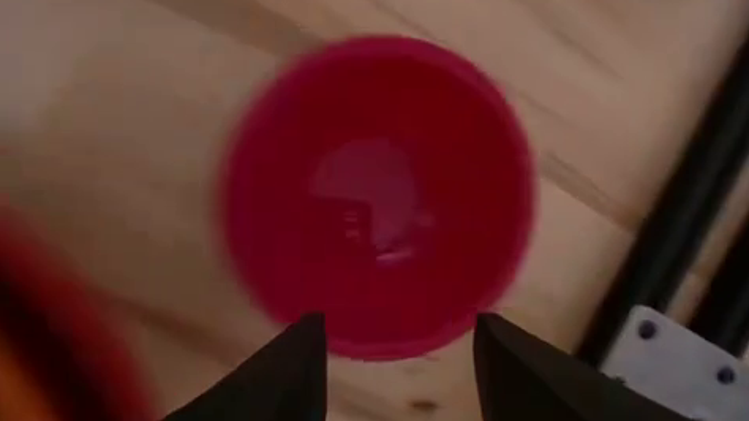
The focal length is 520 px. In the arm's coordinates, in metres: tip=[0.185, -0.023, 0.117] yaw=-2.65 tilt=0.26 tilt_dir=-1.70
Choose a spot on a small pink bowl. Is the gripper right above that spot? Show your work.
Small pink bowl: at (380, 198)
Spot straight below the gripper: (342, 250)
Gap right in the picture ≈ 0.015 m
Gap up in the picture ≈ 0.020 m
Picture right, in the arm's axes = (cos(yaw), sin(yaw)) = (cos(-2.65), sin(-2.65)) = (-0.882, -0.472)
Picture up, in the arm's axes = (-sin(yaw), cos(yaw)) = (0.472, -0.882)
Move = gap right · picture right + gap up · picture up = 0.015 · (-0.882, -0.472) + 0.020 · (0.472, -0.882) = (-0.004, -0.025) m
Goal = tip + move = (0.185, -0.023) + (-0.004, -0.025) = (0.181, -0.048) m
Length of the move = √((-0.004)² + (-0.025)²) = 0.025 m
Lined up (within 0.02 m)? 0.025 ≥ 0.02, so no
